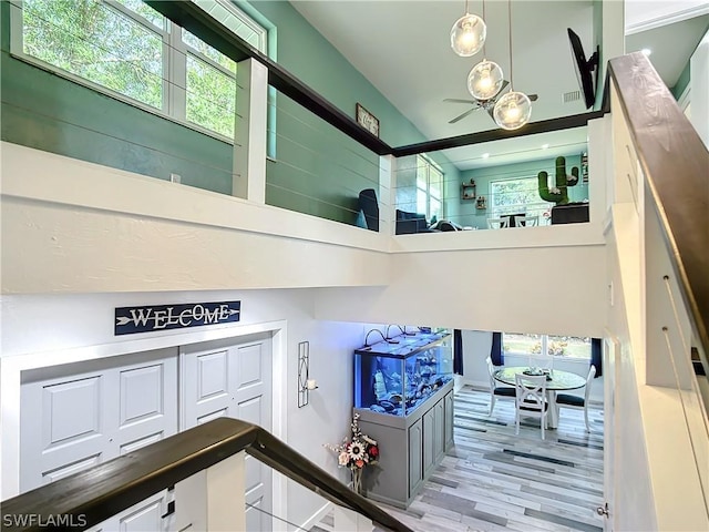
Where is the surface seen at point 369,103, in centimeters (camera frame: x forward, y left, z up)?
(535, -21, 233)

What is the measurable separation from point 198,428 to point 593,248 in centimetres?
257

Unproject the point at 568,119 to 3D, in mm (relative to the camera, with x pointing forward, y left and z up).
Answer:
(2455, -1414, 968)

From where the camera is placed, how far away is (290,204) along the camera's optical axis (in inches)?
145

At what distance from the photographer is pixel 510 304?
266 centimetres

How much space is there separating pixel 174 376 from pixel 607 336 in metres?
2.82

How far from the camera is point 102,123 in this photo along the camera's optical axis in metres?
2.18

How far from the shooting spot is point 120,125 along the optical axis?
227cm

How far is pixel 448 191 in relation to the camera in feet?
28.2

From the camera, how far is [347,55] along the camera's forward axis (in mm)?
4723

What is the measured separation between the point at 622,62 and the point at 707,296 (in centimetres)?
103

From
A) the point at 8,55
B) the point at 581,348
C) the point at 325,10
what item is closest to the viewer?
the point at 8,55

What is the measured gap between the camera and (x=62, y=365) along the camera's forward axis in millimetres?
2129

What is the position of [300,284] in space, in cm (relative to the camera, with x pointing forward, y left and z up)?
(217, 31, -11)

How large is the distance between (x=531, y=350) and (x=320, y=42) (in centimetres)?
730

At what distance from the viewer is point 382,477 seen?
4348 mm

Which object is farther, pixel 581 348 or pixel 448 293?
pixel 581 348

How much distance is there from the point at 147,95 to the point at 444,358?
5292mm

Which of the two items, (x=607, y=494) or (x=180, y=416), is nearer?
(x=607, y=494)

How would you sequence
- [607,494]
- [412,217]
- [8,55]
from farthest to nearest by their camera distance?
[412,217] → [607,494] → [8,55]

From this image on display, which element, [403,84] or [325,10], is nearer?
[325,10]

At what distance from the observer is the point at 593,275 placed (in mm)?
2393

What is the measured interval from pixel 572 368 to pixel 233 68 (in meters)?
8.13
